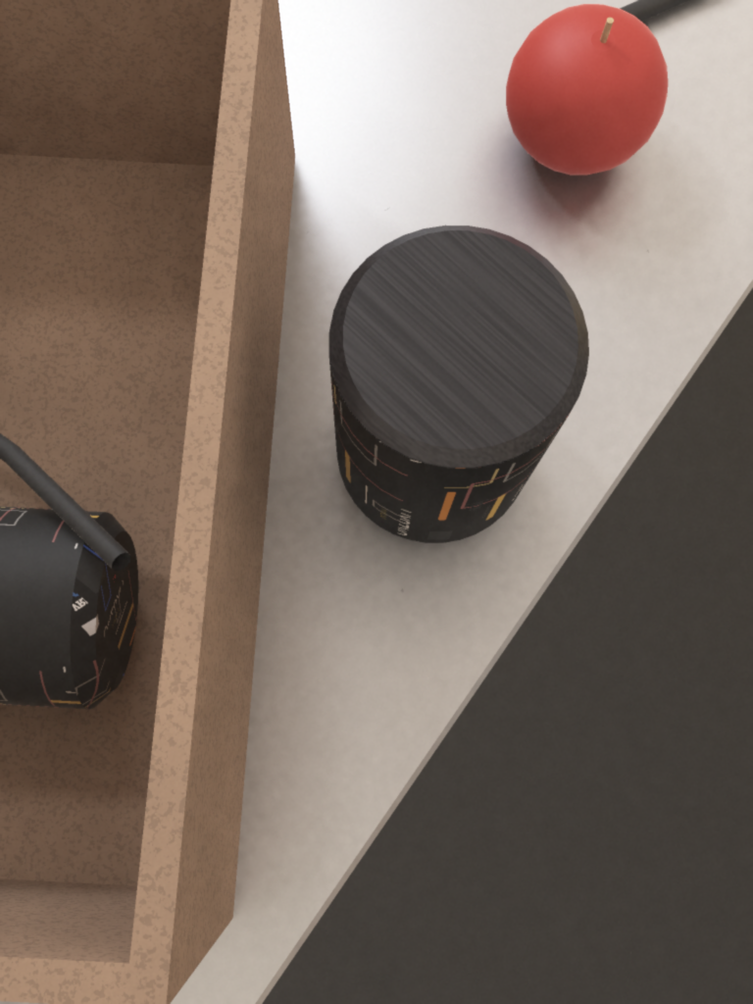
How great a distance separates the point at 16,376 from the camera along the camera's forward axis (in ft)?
1.242

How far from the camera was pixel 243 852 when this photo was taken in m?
0.340

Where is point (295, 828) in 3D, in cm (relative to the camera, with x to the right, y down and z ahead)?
(-2.9, 11.6, 34.2)

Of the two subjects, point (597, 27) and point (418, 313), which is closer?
point (418, 313)

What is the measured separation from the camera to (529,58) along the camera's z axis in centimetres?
36.6

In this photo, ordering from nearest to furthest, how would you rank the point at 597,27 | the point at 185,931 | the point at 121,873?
the point at 185,931
the point at 121,873
the point at 597,27

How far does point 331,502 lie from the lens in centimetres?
37.1

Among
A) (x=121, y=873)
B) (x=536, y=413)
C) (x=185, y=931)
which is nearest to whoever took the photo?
(x=185, y=931)

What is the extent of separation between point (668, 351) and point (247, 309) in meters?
0.185

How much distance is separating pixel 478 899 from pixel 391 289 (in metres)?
1.005

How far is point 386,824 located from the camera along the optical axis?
114.3 cm

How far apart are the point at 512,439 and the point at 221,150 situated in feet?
0.379

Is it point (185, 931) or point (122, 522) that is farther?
point (122, 522)

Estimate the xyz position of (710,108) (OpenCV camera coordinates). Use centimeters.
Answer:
(14.4, -17.0, 41.7)

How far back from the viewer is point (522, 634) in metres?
1.201

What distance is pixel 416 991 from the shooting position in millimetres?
1099

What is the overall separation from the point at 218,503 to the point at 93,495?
0.132 m

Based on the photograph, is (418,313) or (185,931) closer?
(185,931)

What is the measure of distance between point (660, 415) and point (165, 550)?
0.655 ft

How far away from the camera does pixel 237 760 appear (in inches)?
12.75

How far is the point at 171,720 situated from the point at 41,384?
0.632 feet

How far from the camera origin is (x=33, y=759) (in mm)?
343

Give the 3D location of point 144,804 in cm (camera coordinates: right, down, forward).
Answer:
(-8.2, 10.6, 34.0)
